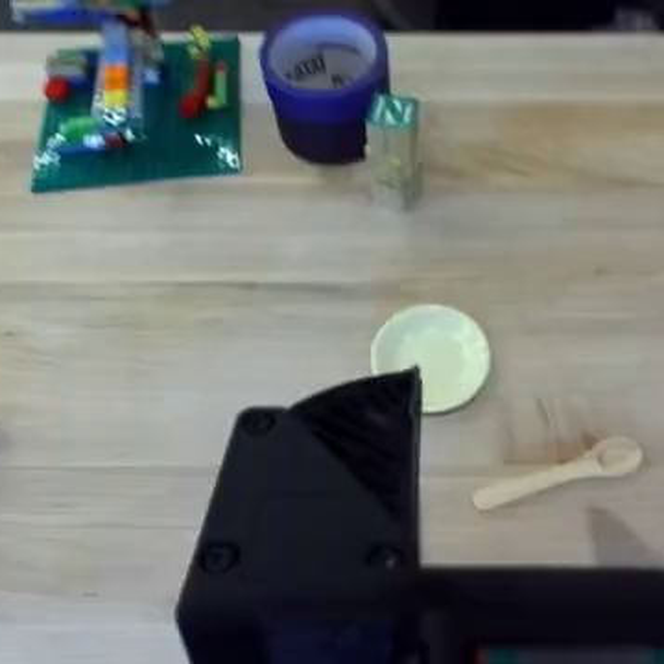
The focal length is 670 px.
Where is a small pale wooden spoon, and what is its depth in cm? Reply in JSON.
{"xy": [611, 460], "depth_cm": 42.5}
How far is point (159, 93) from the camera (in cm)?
57.8
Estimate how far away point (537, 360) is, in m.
0.46
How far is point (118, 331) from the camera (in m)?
0.47
